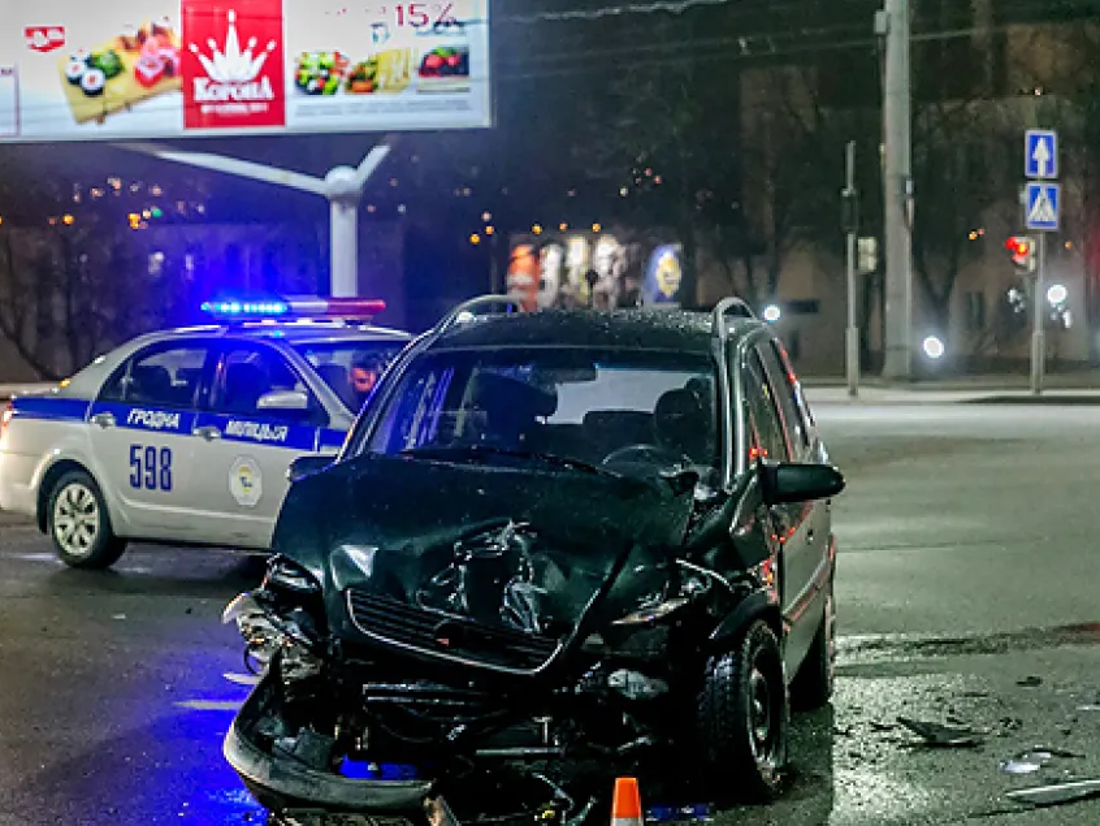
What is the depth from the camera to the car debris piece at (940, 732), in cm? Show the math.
Edges: (896, 722), (983, 737)
True span parallel to the image plane ≈ 34.1 cm
Span in the image = √((983 - 896)² + (737 - 722)²) = 88 px
Focal length ≈ 1920 px
Depth = focal length · true span / span in the image = 1920 · 34.1 / 88 = 744.0 cm
